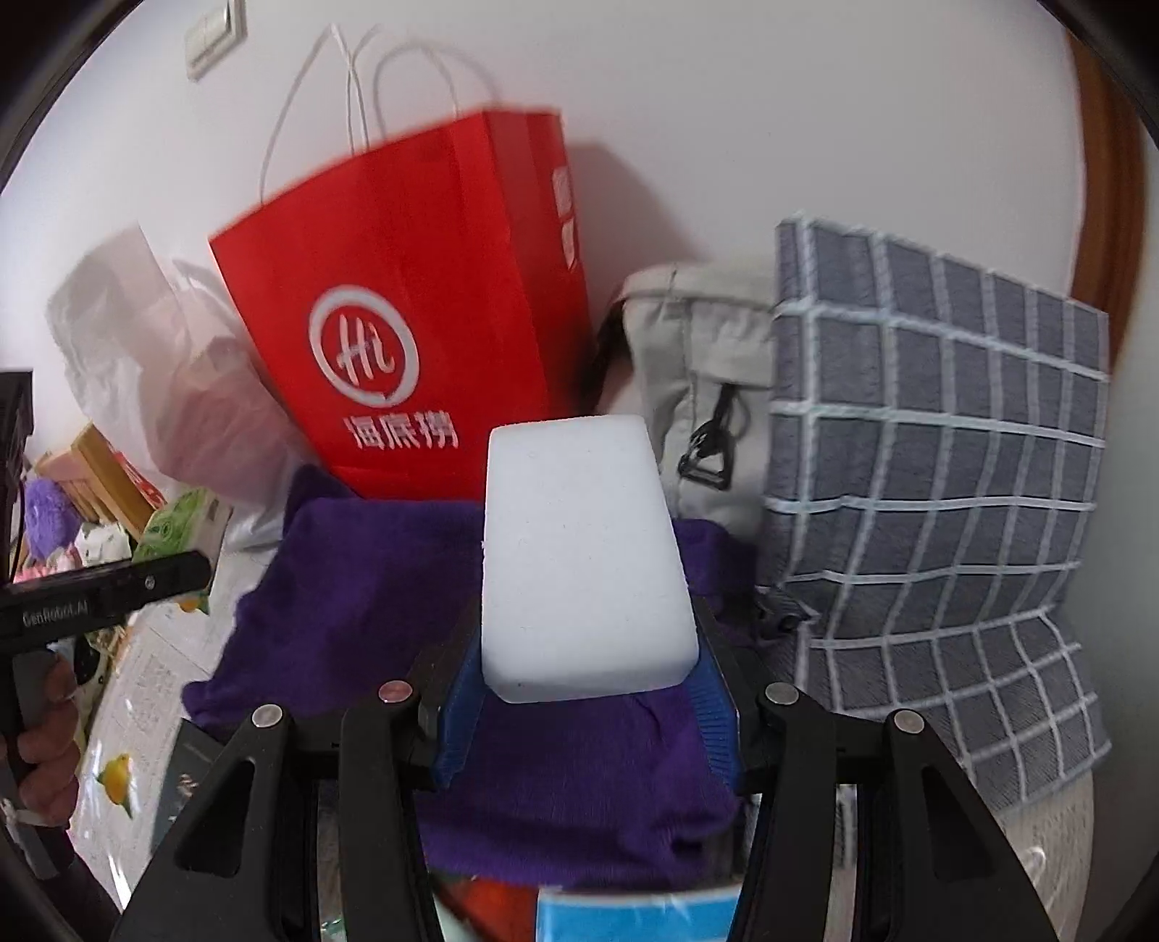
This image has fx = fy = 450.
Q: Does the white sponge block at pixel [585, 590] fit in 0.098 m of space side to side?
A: yes
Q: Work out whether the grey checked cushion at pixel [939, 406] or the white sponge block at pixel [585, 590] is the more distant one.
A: the grey checked cushion
